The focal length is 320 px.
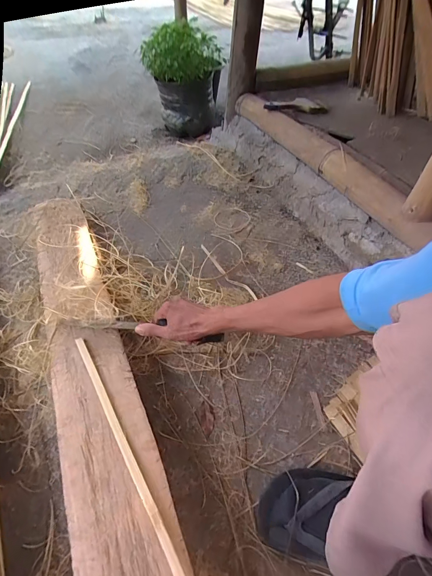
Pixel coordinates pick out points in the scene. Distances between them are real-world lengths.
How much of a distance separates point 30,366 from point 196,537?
407 millimetres

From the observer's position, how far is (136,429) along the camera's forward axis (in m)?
0.472

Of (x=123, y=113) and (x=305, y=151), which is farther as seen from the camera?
(x=123, y=113)

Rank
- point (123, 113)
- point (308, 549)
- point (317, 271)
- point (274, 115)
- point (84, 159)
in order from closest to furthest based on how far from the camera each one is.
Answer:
point (308, 549) → point (317, 271) → point (274, 115) → point (84, 159) → point (123, 113)

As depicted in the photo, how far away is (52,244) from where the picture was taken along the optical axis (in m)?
0.757

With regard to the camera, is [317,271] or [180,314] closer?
[180,314]

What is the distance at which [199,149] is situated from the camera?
1193 mm

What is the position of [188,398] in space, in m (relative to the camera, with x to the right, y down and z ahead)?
(-0.053, 0.208, 0.603)

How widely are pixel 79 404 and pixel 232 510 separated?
0.936ft

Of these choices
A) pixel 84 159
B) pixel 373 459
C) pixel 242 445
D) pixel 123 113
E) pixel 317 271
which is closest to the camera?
pixel 373 459

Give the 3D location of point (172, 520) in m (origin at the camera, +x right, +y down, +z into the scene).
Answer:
(-0.055, 0.290, 0.399)

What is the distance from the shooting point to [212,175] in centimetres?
110.4

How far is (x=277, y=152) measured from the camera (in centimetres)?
104.5

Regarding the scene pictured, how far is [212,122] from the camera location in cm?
144.5

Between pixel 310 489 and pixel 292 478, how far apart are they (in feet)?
0.095

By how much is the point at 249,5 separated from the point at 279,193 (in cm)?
48.5

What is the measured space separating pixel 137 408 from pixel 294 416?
285 mm

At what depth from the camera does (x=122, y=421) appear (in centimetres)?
48.2

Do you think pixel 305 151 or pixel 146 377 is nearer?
pixel 146 377

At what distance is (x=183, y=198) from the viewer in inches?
39.77

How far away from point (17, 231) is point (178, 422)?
2.254 ft

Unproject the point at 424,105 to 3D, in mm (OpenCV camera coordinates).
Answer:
(706, -619, 1085)

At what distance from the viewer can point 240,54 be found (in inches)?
36.93
